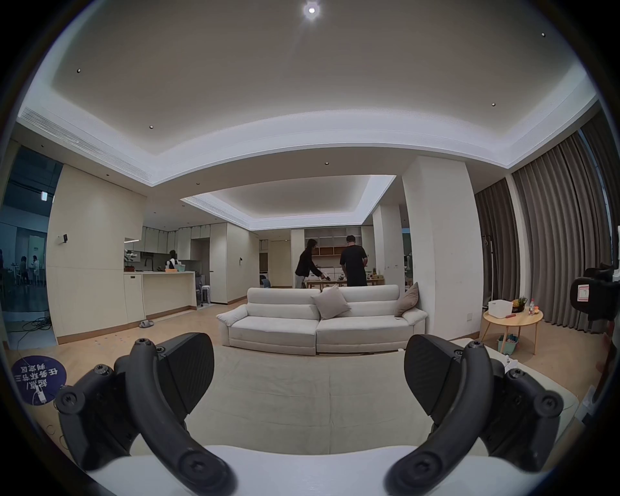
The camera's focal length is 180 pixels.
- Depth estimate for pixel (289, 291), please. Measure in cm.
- ~274.1 centimetres
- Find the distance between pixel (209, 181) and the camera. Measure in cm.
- ~240.1 centimetres
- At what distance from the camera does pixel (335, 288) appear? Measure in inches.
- ~102.6 inches
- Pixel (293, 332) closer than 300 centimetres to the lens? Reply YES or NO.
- YES
